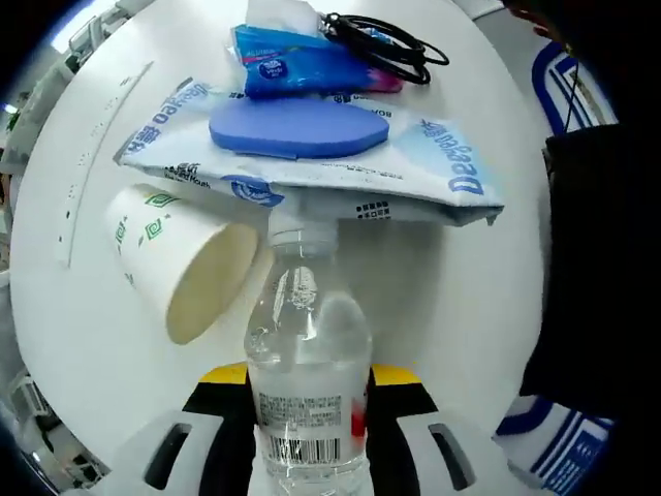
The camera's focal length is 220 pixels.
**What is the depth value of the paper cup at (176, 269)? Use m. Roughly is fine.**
The depth is 0.08 m.

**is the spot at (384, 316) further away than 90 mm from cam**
Yep.

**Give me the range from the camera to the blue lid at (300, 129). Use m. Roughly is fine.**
It's about 0.09 m away.

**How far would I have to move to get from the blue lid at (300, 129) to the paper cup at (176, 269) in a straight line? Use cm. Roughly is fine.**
Estimated: 8 cm.

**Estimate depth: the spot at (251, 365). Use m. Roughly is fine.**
I'd say 0.08 m.

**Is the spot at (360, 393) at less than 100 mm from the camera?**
Yep.

